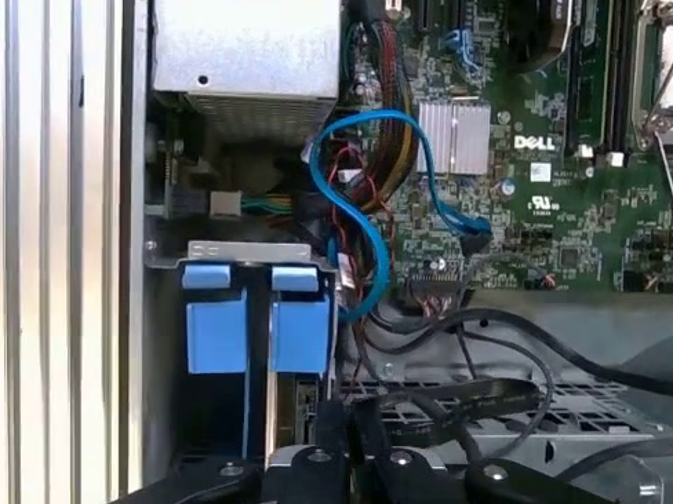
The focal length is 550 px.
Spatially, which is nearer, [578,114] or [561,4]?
[561,4]

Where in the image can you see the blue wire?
(356, 212)

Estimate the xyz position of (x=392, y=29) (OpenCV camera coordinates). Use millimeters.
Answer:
(26, -106, 263)

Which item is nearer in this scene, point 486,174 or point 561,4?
point 561,4

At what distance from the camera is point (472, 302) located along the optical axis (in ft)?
1.171

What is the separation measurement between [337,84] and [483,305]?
218 mm

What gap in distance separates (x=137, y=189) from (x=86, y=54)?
203 mm

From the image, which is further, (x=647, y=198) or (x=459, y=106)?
(x=647, y=198)

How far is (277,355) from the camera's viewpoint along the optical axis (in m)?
0.196

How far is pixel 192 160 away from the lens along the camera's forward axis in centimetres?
21.7

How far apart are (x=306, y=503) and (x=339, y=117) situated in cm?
24.7

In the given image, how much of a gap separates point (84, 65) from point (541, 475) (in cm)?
33.5

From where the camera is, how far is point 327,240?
28.3 cm

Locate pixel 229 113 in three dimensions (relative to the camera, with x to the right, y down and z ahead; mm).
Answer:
(-43, -55, 215)

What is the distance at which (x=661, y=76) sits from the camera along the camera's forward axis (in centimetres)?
35.2

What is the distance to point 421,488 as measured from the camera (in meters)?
0.101

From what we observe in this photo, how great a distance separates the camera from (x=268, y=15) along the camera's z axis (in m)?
0.180

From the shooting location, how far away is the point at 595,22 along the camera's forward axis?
0.325m
